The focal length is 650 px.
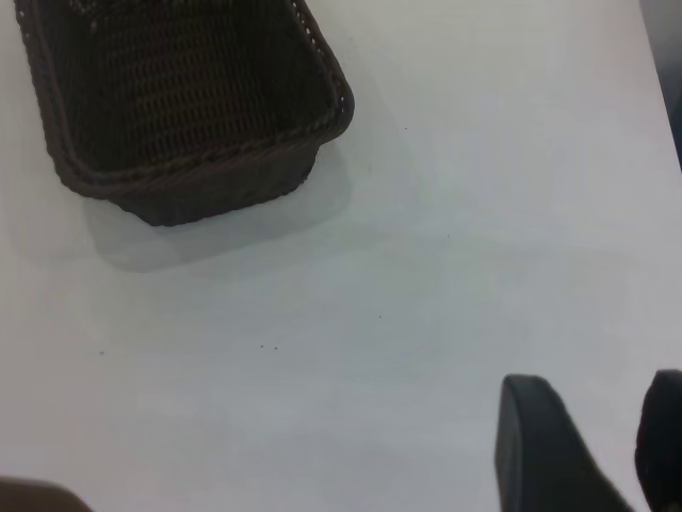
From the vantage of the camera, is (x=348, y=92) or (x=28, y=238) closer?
(x=348, y=92)

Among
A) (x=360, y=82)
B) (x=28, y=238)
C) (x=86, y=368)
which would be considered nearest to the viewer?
(x=86, y=368)

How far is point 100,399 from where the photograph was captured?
0.429 meters

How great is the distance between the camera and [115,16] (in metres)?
0.589

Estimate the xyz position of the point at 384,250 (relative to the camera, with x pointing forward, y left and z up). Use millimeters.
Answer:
(502, -38, 9)

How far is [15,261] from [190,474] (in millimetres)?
205

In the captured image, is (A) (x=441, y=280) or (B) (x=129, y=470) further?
(A) (x=441, y=280)

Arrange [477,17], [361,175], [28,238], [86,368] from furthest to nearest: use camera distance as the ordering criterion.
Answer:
[477,17]
[361,175]
[28,238]
[86,368]

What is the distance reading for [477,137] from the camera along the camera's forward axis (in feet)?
1.860

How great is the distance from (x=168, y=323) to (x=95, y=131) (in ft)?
0.478

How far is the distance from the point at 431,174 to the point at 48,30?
30.6 cm

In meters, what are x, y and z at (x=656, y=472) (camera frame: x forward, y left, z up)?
(0.121, -0.060, -0.039)

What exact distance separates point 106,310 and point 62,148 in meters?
0.126

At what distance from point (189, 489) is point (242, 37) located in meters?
0.383

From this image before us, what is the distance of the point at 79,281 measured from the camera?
0.471 m

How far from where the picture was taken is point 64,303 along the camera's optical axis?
462 mm

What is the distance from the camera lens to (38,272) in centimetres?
47.3

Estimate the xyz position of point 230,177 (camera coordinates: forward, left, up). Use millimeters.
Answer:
(439, 71, 57)

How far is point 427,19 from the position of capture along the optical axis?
0.639m

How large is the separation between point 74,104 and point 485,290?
0.317 m

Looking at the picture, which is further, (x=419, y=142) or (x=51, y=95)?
(x=419, y=142)

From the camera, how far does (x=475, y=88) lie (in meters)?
0.597

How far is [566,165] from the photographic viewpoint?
557 millimetres
